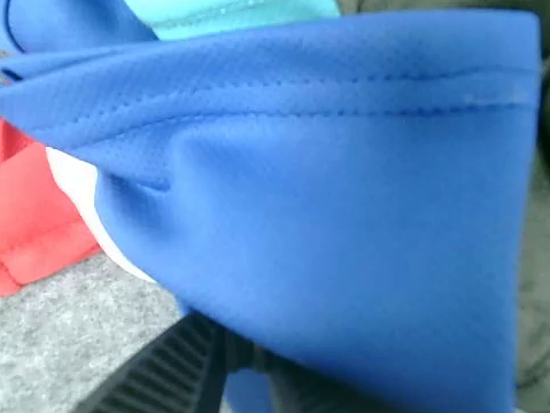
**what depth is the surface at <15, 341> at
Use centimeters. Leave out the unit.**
15.8

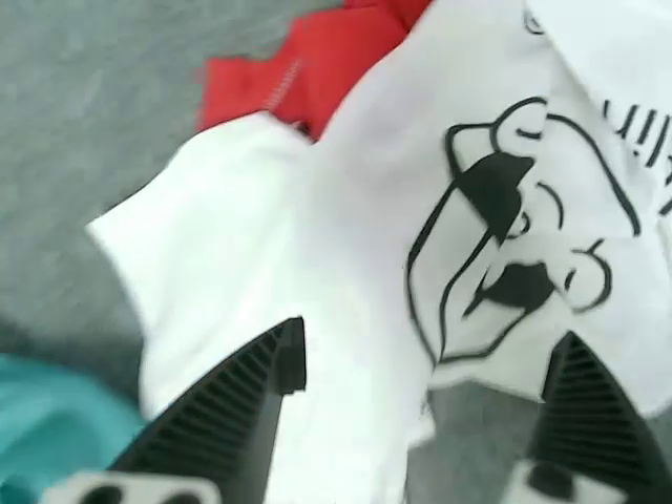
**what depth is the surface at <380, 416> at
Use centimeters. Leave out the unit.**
22.0

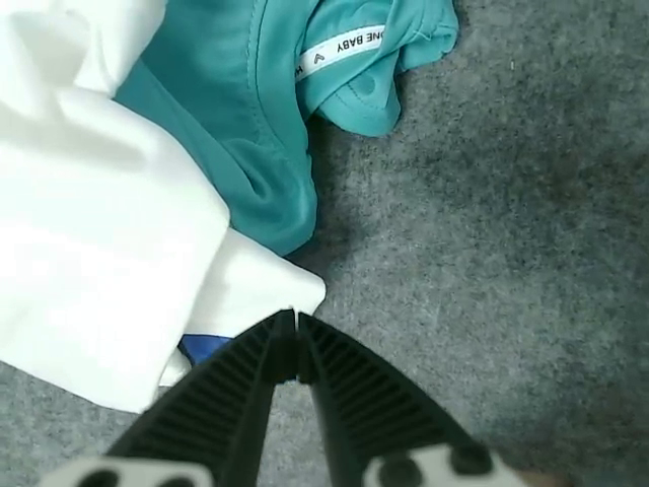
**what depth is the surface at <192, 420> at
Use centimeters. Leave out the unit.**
8.7

